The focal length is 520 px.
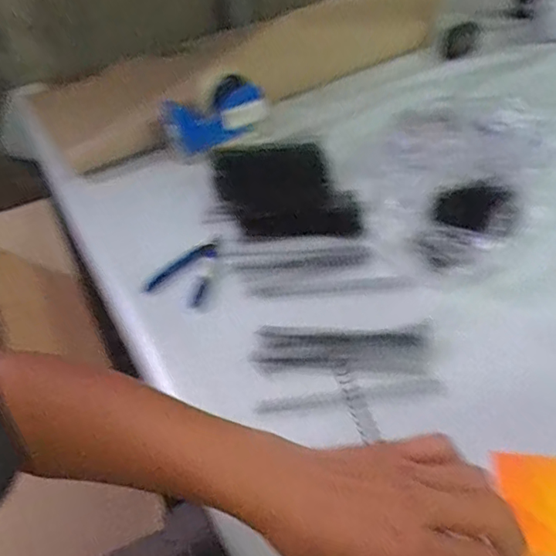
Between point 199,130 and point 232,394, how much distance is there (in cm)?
45.9

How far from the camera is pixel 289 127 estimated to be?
81.8cm

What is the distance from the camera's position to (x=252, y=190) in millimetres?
714

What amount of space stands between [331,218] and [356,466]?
0.42 meters

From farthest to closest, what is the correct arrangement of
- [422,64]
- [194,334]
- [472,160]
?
[422,64], [472,160], [194,334]

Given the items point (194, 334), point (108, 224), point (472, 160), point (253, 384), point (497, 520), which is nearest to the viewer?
point (497, 520)

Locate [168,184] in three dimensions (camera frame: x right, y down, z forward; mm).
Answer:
(-171, -146, 814)

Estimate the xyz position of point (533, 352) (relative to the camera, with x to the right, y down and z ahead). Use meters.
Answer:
(0.245, 0.072, 0.498)

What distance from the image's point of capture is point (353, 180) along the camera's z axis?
682 mm

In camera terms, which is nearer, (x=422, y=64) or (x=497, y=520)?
(x=497, y=520)

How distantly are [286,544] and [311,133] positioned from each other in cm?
59.4

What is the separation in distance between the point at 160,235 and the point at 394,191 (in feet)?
1.34

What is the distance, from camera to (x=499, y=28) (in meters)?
1.05

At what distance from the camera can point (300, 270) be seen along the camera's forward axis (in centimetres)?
58.8

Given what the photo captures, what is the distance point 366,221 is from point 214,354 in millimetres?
240

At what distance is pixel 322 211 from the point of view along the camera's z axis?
674 millimetres

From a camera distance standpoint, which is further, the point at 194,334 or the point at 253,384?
the point at 194,334

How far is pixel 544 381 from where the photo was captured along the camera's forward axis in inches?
18.88

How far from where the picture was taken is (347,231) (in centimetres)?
63.0

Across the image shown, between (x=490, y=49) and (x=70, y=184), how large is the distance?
2.763 ft

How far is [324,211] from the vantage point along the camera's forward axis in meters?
0.67

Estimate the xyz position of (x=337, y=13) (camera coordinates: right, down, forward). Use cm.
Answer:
(11.5, -51.0, 100.0)

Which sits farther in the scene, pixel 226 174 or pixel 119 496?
pixel 226 174
